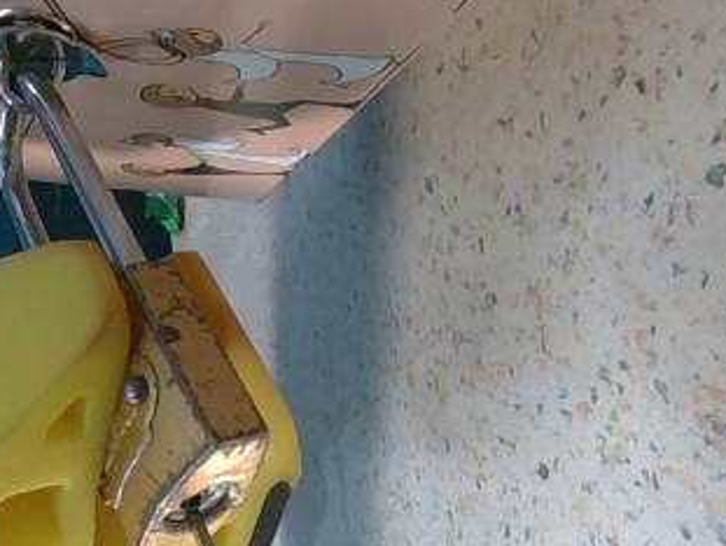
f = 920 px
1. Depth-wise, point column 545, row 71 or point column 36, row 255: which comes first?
point column 36, row 255
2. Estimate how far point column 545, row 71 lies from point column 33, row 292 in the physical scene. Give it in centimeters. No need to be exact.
10 centimetres
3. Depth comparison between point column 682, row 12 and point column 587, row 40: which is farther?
point column 587, row 40
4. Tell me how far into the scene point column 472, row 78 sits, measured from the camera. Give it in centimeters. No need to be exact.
19 centimetres
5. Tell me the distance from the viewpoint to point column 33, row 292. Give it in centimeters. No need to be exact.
10 centimetres
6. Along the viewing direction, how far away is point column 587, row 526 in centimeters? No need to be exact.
16 centimetres
